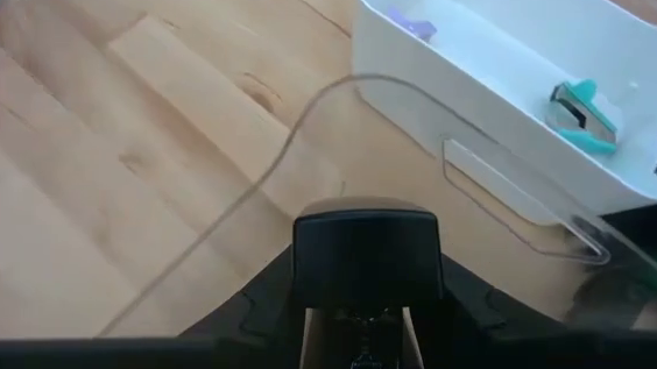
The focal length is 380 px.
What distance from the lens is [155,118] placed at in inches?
10.19

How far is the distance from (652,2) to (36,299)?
510 millimetres

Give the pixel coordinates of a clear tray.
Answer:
[298, 134]

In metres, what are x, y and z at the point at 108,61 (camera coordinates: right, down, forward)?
(-0.160, -0.090, 0.273)

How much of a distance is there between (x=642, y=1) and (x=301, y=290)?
41.2cm

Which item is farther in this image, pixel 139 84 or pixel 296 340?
pixel 139 84

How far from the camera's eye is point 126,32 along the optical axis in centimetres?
28.2

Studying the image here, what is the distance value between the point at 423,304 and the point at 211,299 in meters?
0.17

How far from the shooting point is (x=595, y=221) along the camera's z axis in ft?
0.73

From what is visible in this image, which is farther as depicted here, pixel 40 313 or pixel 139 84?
pixel 139 84

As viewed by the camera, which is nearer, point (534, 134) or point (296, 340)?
point (296, 340)

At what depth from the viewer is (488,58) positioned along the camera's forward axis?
29.1cm

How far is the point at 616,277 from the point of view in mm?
236

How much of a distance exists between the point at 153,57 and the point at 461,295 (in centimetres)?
28.0

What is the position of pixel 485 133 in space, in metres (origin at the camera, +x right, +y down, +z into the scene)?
(0.087, -0.028, 0.212)

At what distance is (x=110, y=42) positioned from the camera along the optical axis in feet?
0.91

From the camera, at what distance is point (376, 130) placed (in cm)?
26.7

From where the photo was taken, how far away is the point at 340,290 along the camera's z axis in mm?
74
